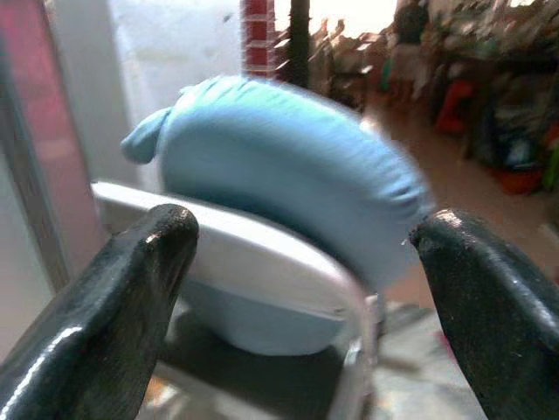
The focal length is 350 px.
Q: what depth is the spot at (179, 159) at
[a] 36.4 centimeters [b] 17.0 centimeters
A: a
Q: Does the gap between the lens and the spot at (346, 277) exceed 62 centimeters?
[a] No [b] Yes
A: a
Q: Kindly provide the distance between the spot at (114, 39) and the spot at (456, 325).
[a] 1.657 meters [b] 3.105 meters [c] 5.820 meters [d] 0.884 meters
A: d
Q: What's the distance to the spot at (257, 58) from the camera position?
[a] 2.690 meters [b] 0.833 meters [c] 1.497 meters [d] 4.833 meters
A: b
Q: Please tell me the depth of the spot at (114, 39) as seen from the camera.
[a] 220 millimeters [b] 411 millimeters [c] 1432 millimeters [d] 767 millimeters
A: d
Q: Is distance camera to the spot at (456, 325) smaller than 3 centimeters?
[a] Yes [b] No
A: b
